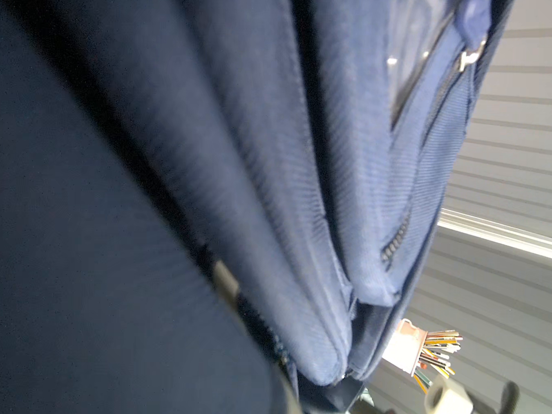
The camera is separated from pixel (542, 252) by 741mm.
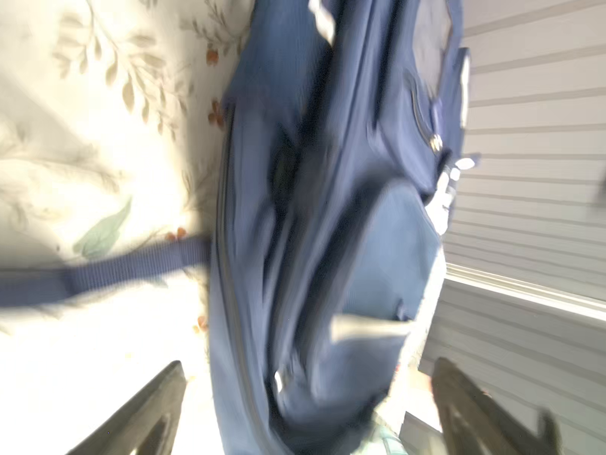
The camera is separated from pixel (60, 259) by 120mm.
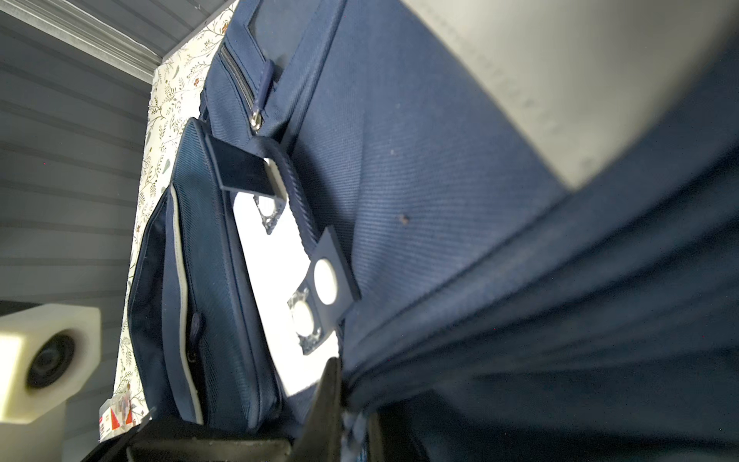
The camera is separated from pixel (231, 250) by 165mm.
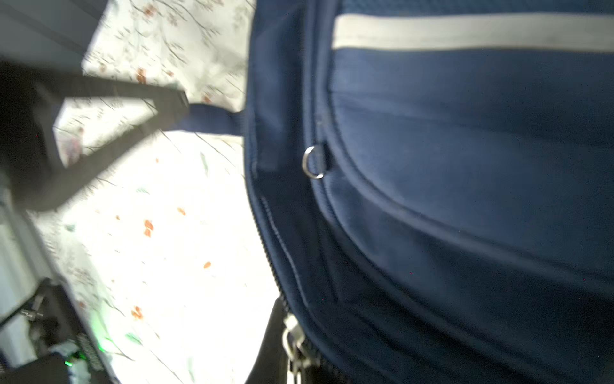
The camera is separated from pixel (108, 186) by 247mm.
